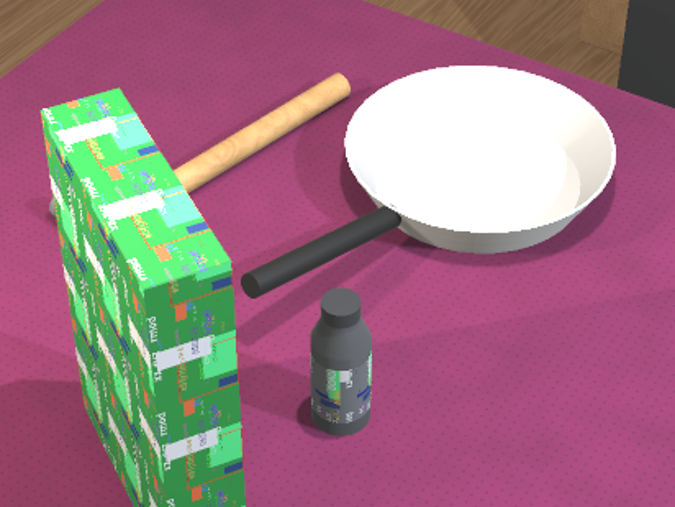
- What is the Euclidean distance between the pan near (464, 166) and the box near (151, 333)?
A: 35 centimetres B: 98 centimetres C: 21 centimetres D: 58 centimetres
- D
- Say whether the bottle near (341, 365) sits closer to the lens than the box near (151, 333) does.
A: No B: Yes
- A
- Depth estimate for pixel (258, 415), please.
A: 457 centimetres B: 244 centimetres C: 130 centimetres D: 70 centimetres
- C
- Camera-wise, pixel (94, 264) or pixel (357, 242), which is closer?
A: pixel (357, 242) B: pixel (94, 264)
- B
